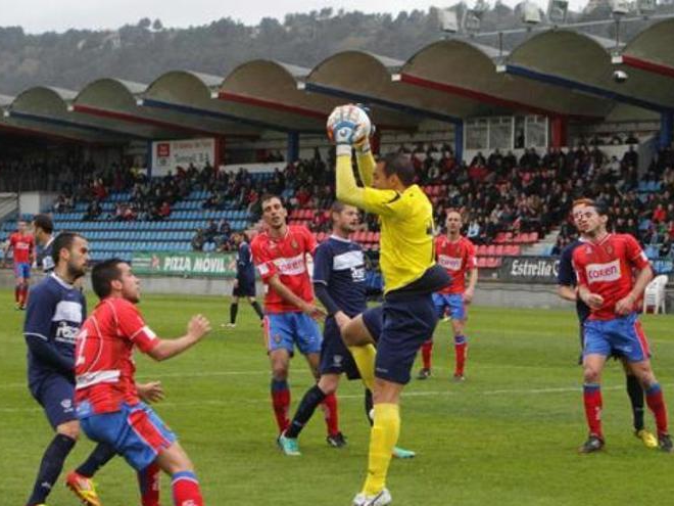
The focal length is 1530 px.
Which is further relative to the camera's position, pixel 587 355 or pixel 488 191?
pixel 488 191

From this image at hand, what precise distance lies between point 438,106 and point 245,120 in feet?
34.0

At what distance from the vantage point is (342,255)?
1386 centimetres

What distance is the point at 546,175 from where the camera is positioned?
179ft

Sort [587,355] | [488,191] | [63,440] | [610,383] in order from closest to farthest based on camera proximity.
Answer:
[63,440] < [587,355] < [610,383] < [488,191]

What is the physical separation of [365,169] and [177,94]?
55468 millimetres

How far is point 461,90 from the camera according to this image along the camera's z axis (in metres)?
56.5

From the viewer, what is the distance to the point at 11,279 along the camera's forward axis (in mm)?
61612

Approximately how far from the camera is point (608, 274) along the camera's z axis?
13.7m

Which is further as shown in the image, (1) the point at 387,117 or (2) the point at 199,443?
(1) the point at 387,117

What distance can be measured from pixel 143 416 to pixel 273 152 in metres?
63.1

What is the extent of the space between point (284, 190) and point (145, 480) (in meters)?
55.9

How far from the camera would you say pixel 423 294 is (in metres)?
11.0

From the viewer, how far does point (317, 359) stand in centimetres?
1425

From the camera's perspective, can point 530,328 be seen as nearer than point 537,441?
No

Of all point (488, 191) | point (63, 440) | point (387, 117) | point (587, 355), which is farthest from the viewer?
point (387, 117)

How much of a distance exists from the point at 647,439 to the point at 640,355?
773 millimetres

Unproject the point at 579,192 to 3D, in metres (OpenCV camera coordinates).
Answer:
(8.29, -2.06, 52.13)

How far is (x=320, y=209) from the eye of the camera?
200 ft

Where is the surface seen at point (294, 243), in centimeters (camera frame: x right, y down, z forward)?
(-40, -9, 1454)

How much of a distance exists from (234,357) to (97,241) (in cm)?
4447

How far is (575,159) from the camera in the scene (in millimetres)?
54997

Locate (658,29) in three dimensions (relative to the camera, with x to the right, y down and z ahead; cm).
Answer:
(1004, -700, 4762)
